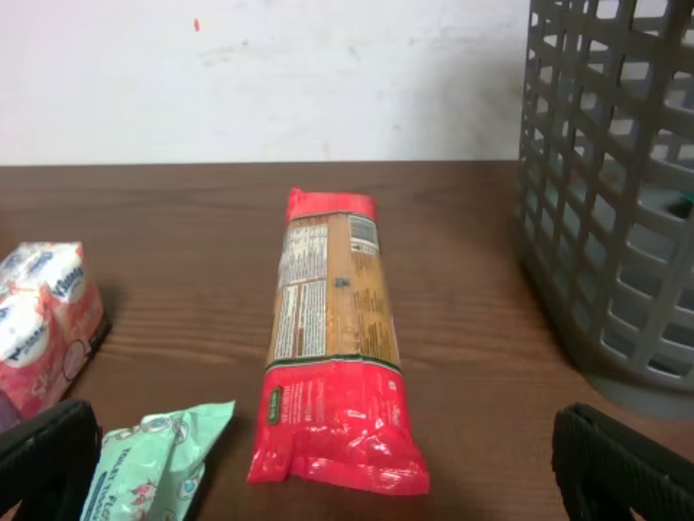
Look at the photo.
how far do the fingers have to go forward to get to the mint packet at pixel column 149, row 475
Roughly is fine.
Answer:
approximately 7 centimeters
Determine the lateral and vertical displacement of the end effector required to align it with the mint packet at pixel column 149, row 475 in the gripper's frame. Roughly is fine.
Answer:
8 centimeters left, 11 centimeters down
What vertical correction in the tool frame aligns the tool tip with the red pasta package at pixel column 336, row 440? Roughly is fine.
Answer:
12 centimeters down
